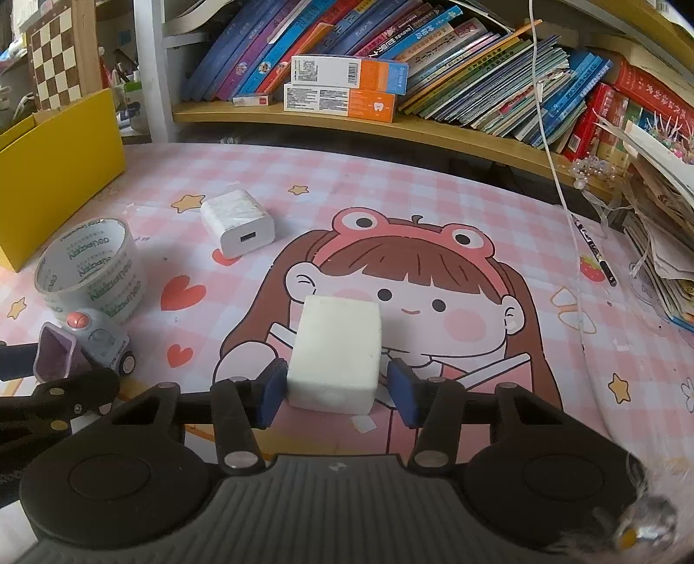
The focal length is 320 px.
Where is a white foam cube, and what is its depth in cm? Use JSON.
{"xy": [336, 353], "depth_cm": 13.2}
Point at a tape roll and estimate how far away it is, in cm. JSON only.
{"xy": [92, 265], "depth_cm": 21.2}
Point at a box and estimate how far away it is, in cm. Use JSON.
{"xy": [374, 75], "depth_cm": 32.6}
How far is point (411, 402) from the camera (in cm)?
9.4
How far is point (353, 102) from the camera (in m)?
0.356
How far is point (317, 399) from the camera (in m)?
0.131
